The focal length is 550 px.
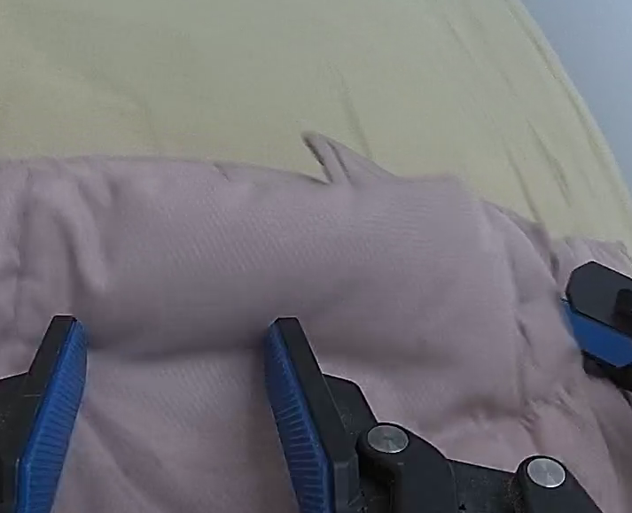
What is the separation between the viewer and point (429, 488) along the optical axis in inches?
3.04

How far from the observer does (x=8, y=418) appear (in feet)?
0.264

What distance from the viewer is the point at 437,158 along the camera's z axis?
0.385m

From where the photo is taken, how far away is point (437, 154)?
1.273 feet

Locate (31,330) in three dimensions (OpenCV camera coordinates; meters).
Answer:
(-0.068, 0.020, 0.120)

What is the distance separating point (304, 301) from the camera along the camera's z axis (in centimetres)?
15.5

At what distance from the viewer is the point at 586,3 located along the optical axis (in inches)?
69.28

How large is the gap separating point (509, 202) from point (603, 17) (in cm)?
179.4

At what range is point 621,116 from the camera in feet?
5.590

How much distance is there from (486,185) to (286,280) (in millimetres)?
303

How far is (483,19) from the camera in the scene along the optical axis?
0.609 metres

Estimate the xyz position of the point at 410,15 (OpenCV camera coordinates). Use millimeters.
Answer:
(100, -225, 486)

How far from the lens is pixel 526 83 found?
587 mm

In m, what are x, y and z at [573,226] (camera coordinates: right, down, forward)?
(0.255, -0.023, 0.495)

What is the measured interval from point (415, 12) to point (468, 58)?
7.1cm
